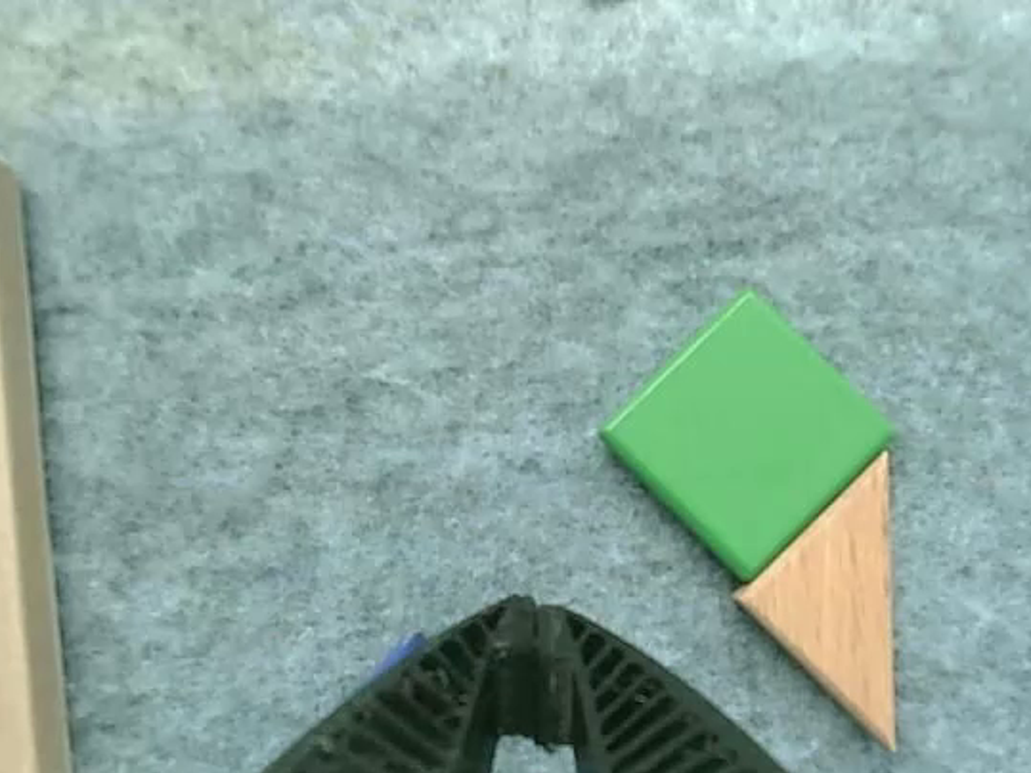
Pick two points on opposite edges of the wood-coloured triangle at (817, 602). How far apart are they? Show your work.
Physical span ≈ 2.4 cm
Opposite edges: (741, 605), (892, 600)
Span in pixels = √((892 − 741)² + (605 − 600)²) = 151 px
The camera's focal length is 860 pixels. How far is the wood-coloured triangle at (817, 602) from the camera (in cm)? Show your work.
Distance = focal length × physical span / span in pixels = 860 × 2.4 / 151 = 13.7 cm
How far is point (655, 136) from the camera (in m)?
0.153
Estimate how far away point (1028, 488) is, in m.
0.148
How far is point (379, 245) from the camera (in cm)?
15.1
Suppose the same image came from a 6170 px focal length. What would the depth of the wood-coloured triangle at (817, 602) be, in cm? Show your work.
Distance = focal length × physical span / span in pixels = 6170 × 2.4 / 151 = 98.1 cm
